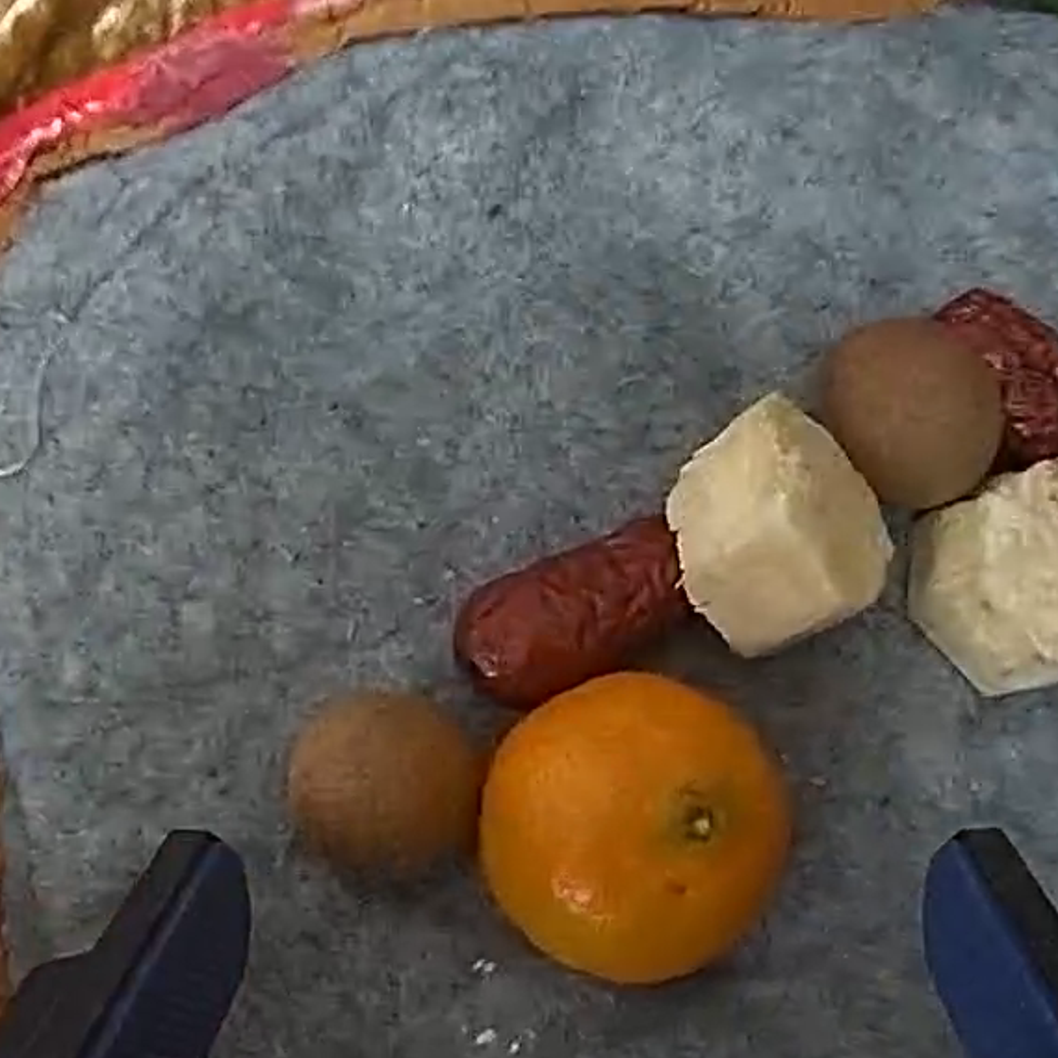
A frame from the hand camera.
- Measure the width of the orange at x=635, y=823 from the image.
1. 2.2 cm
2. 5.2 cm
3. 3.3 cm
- 3. 3.3 cm
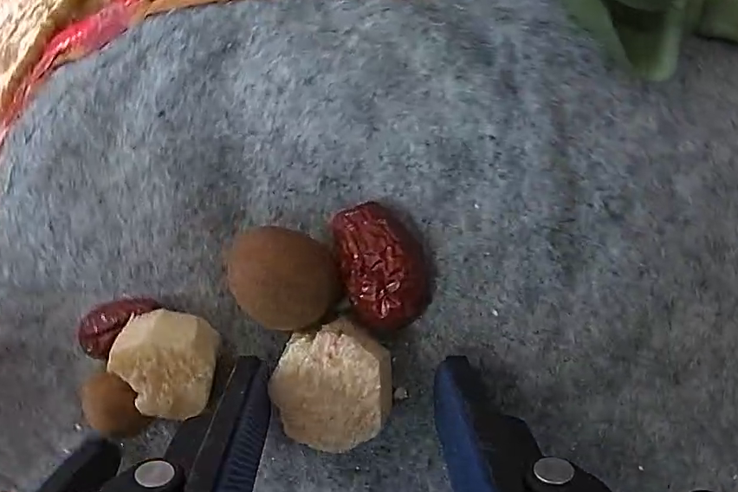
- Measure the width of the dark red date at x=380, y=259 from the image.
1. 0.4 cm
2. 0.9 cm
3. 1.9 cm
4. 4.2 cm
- 3. 1.9 cm
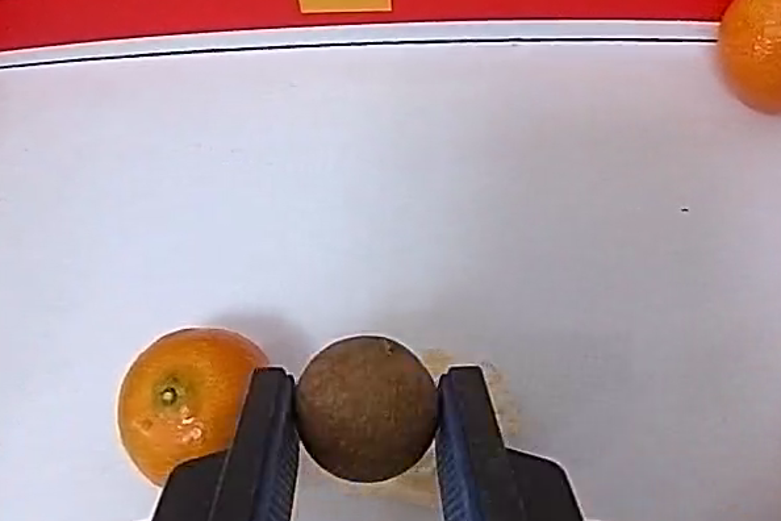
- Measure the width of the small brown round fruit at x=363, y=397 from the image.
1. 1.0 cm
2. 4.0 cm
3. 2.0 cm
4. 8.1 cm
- 3. 2.0 cm
